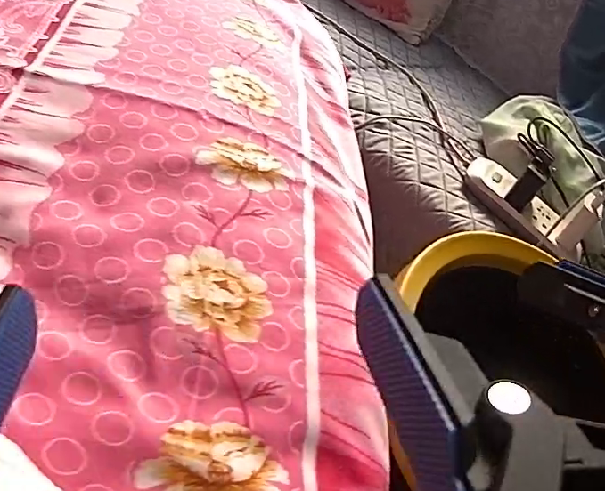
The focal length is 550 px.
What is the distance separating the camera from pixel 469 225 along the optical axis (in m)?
0.630

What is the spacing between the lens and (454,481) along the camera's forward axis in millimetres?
77

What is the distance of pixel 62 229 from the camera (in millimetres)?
234

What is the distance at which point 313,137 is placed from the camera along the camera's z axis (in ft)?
1.199

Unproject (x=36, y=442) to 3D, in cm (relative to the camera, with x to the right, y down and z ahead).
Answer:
(-9.0, 7.4, 17.0)

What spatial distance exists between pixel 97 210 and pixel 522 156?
2.049 feet

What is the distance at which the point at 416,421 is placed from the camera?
0.308ft

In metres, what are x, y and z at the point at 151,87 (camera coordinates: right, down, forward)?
(-0.093, -0.098, 0.322)

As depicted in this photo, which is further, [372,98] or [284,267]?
[372,98]

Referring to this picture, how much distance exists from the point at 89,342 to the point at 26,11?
273 millimetres

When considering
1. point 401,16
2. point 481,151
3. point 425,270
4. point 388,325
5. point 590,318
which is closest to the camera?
point 388,325

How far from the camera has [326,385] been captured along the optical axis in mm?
237

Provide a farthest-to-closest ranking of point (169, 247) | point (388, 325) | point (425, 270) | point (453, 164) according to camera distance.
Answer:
point (453, 164) > point (425, 270) > point (169, 247) > point (388, 325)

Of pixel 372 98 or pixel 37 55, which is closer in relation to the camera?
pixel 37 55

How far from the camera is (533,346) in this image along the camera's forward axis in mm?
465

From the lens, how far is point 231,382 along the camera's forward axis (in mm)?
216

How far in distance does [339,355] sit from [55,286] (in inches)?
5.14

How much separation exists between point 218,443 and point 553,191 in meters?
0.664

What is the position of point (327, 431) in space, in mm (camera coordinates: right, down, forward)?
(13, 78, 222)

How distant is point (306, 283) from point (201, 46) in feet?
0.677

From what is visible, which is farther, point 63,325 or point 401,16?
point 401,16

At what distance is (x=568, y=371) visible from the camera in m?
0.451

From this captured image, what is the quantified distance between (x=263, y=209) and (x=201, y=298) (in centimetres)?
7.1
